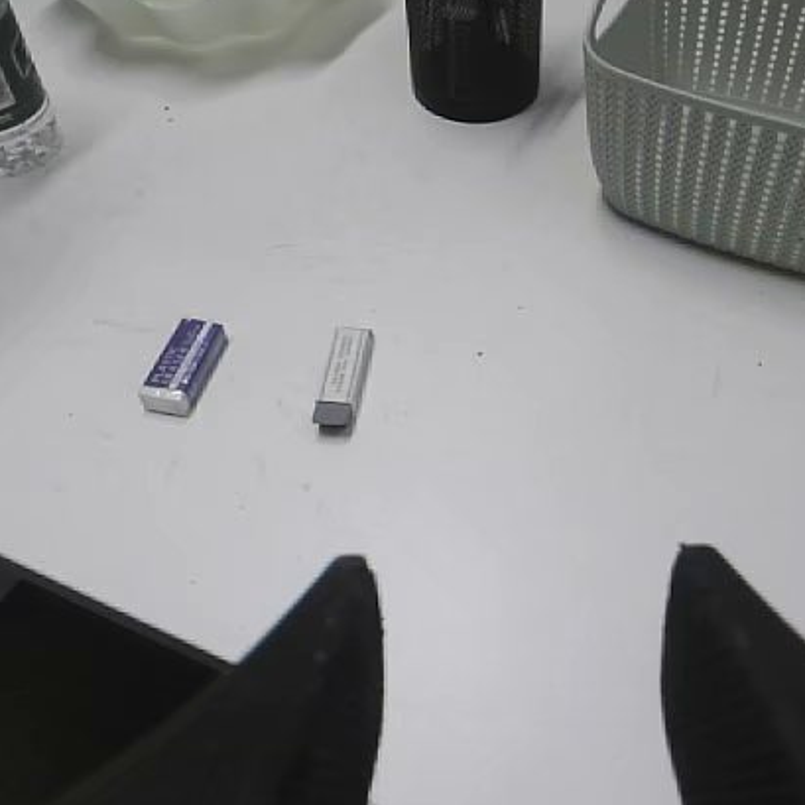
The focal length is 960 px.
approach-axis distance from the gripper tips to the blue-and-white eraser seen at (x=176, y=380): 0.29 metres
the blue-and-white eraser seen at (x=176, y=380) horizontal side vs hand: left
